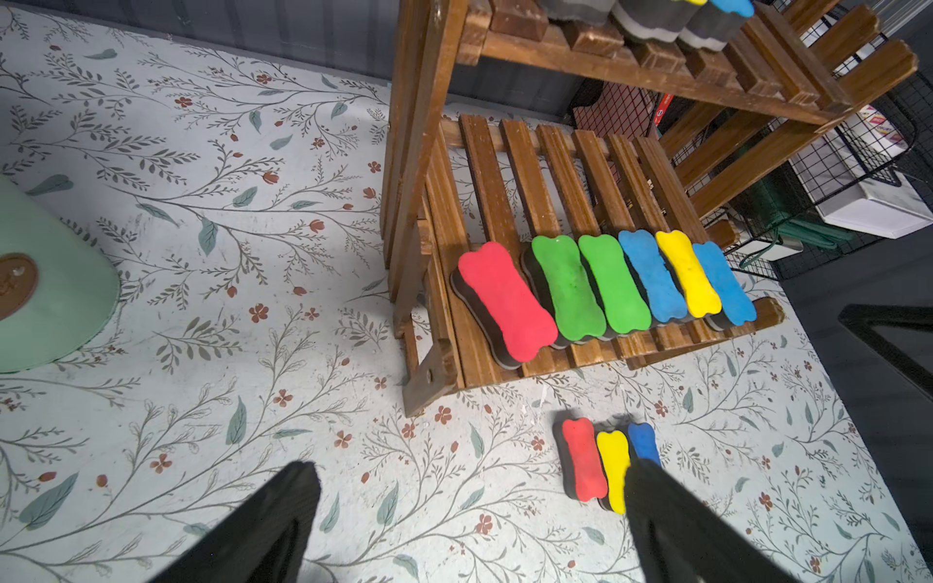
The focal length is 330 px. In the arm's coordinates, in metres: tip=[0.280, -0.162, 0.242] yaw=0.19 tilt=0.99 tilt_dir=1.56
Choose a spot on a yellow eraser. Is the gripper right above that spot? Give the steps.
Yellow eraser: pixel (704, 302)
Spot straight below the gripper: (389, 476)
Offset right in the image ≈ 0.208 m
Offset up in the image ≈ 0.110 m
Image right, in the arm's axes = (cos(yaw), sin(yaw)) = (cos(0.19), sin(0.19)) = (0.982, 0.189)
Image up, in the arm's axes = (-sin(yaw), cos(yaw)) = (-0.189, 0.982)
Move = offset right * image right + offset up * image up = 0.208 * (0.982, 0.189) + 0.110 * (-0.189, 0.982) = (0.183, 0.147) m
Goal = tip + move = (0.280, -0.162) + (0.183, 0.147) = (0.463, -0.015) m
Length of the move = sqrt(0.183^2 + 0.147^2) = 0.235 m
Lined up (within 0.02 m)? 0.235 >= 0.02, so no
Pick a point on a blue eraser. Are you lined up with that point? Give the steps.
Blue eraser: pixel (639, 246)
Spot straight below the gripper: (389, 476)
Offset right in the image ≈ 0.155 m
Offset up in the image ≈ 0.145 m
Image right, in the arm's axes = (cos(yaw), sin(yaw)) = (cos(0.19), sin(0.19)) = (0.982, 0.189)
Image up, in the arm's axes = (-sin(yaw), cos(yaw)) = (-0.189, 0.982)
Move = offset right * image right + offset up * image up = 0.155 * (0.982, 0.189) + 0.145 * (-0.189, 0.982) = (0.125, 0.172) m
Goal = tip + move = (0.280, -0.162) + (0.125, 0.172) = (0.405, 0.010) m
Length of the move = sqrt(0.125^2 + 0.172^2) = 0.213 m
Lined up (within 0.02 m)? 0.213 >= 0.02, so no
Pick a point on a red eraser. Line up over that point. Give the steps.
Red eraser: pixel (526, 324)
Spot straight below the gripper: (389, 476)
Offset right in the image ≈ 0.055 m
Offset up in the image ≈ 0.073 m
Image right, in the arm's axes = (cos(yaw), sin(yaw)) = (cos(0.19), sin(0.19)) = (0.982, 0.189)
Image up, in the arm's axes = (-sin(yaw), cos(yaw)) = (-0.189, 0.982)
Move = offset right * image right + offset up * image up = 0.055 * (0.982, 0.189) + 0.073 * (-0.189, 0.982) = (0.040, 0.082) m
Goal = tip + move = (0.280, -0.162) + (0.040, 0.082) = (0.320, -0.080) m
Length of the move = sqrt(0.040^2 + 0.082^2) = 0.091 m
Lined up already (within 0.02 m)? 0.091 >= 0.02, so no
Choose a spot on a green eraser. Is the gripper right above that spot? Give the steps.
Green eraser: pixel (623, 304)
Spot straight below the gripper: (389, 476)
Offset right in the image ≈ 0.128 m
Offset up in the image ≈ 0.095 m
Image right, in the arm's axes = (cos(yaw), sin(yaw)) = (cos(0.19), sin(0.19)) = (0.982, 0.189)
Image up, in the arm's axes = (-sin(yaw), cos(yaw)) = (-0.189, 0.982)
Move = offset right * image right + offset up * image up = 0.128 * (0.982, 0.189) + 0.095 * (-0.189, 0.982) = (0.108, 0.117) m
Goal = tip + move = (0.280, -0.162) + (0.108, 0.117) = (0.388, -0.045) m
Length of the move = sqrt(0.108^2 + 0.117^2) = 0.159 m
Lined up (within 0.02 m)? 0.159 >= 0.02, so no
